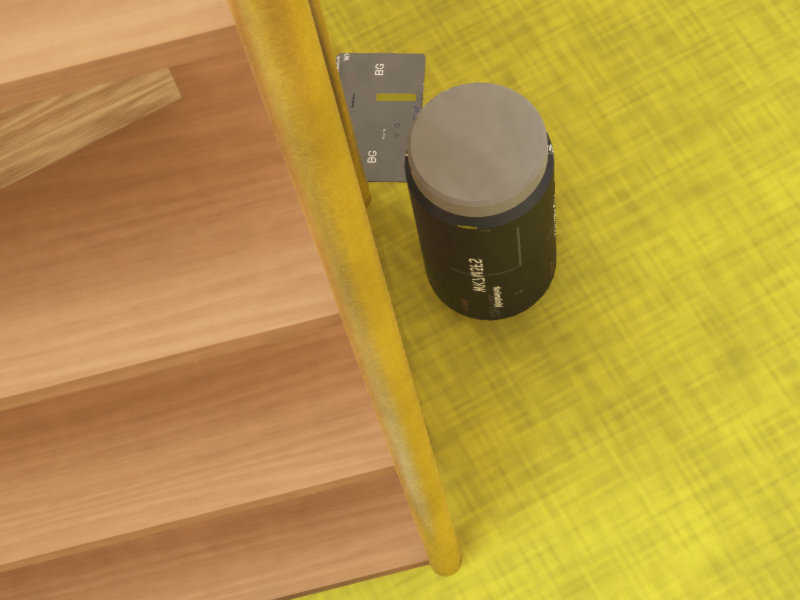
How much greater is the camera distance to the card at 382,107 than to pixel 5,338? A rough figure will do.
16 inches
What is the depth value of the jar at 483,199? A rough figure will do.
29 inches
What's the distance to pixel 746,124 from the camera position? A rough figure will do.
35 inches
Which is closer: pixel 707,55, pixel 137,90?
pixel 137,90
